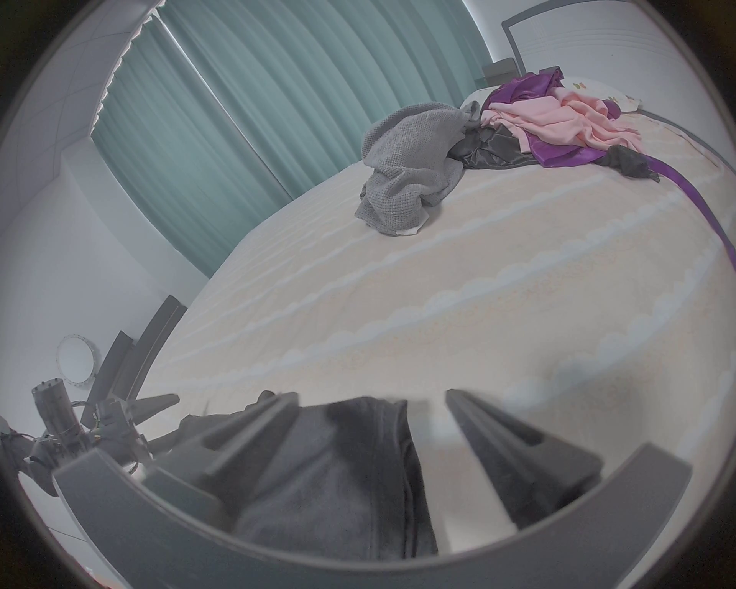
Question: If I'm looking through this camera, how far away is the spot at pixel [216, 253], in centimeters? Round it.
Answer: 187 centimeters

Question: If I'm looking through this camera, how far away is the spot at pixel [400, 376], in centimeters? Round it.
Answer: 12 centimeters

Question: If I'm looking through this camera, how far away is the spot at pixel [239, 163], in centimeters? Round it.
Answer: 121 centimeters

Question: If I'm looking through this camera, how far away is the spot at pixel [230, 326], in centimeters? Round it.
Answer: 31 centimeters

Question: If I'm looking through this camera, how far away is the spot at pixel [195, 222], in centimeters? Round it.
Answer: 158 centimeters

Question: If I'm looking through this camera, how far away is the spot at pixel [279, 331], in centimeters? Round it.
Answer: 22 centimeters

